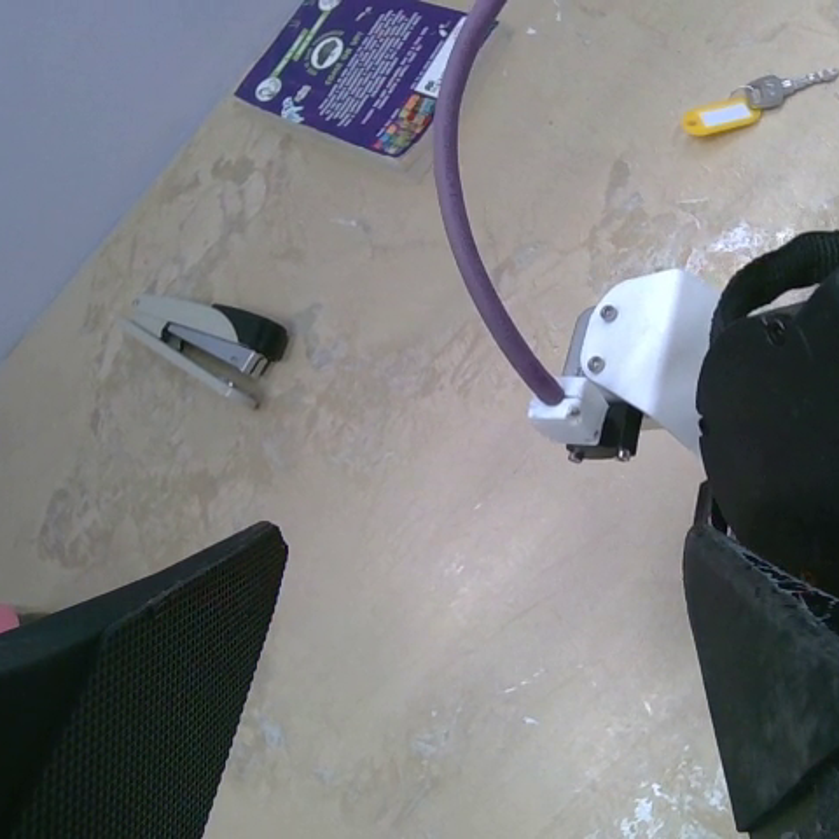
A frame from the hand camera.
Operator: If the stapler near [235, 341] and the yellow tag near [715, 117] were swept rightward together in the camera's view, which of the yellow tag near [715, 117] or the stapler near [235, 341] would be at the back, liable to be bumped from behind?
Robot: The stapler
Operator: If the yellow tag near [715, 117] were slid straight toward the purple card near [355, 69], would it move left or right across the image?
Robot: Left
